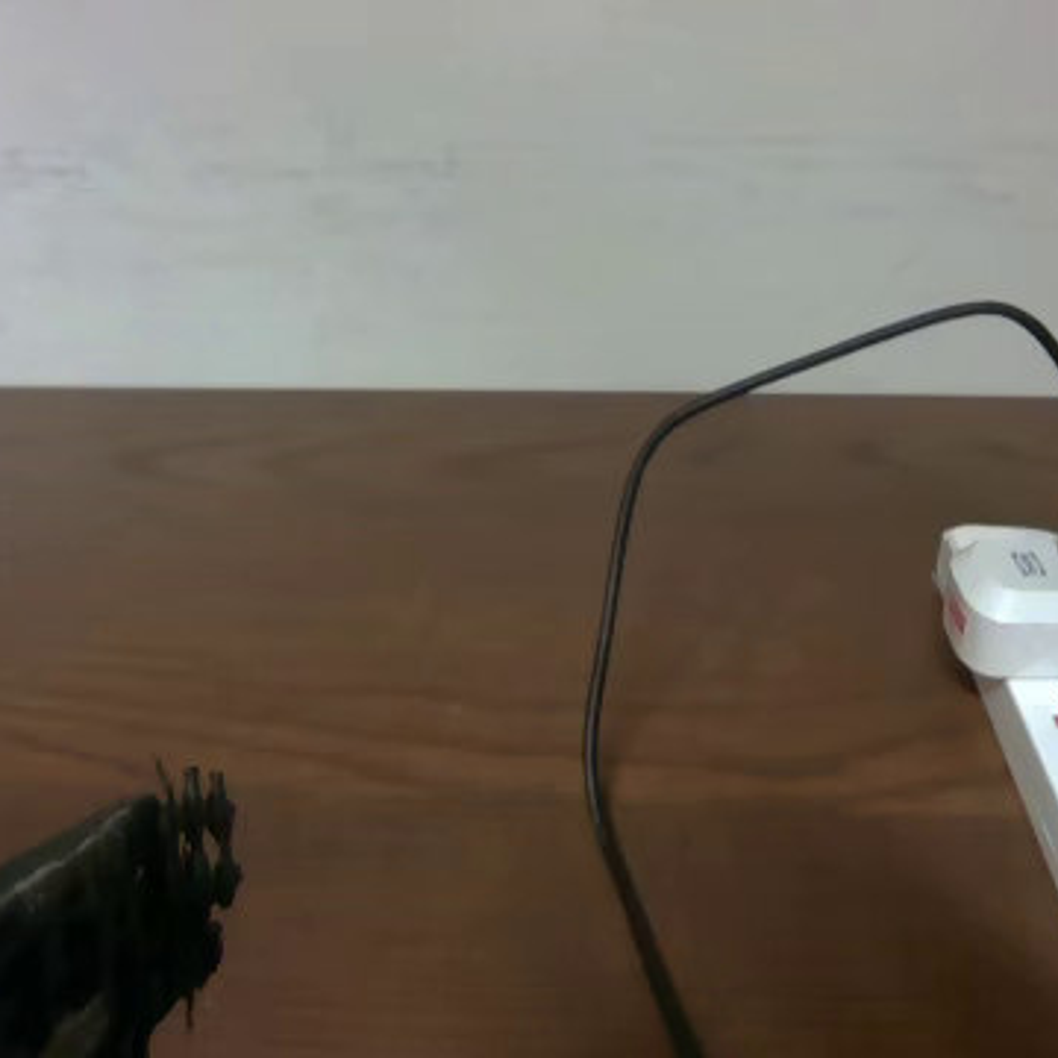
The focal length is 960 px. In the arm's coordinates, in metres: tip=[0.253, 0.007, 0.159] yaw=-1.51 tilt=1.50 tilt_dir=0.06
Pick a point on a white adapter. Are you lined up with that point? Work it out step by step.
White adapter: at (1050, 618)
Going straight down, the gripper lands: below the image
Offset right in the image ≈ 0.136 m
Offset up in the image ≈ 0.203 m
Image right, in the arm's axes = (cos(yaw), sin(yaw)) = (cos(-1.51), sin(-1.51)) = (0.061, -0.998)
Image up, in the arm's axes = (-sin(yaw), cos(yaw)) = (0.998, 0.061)
Move = offset right × image right + offset up × image up = 0.136 × (0.061, -0.998) + 0.203 × (0.998, 0.061) = (0.211, -0.123) m
Goal = tip + move = (0.253, 0.007) + (0.211, -0.123) = (0.464, -0.116) m
Length of the move = √(0.211² + (-0.123)²) = 0.244 m
Lined up (within 0.02 m)? 0.244 ≥ 0.02, so no
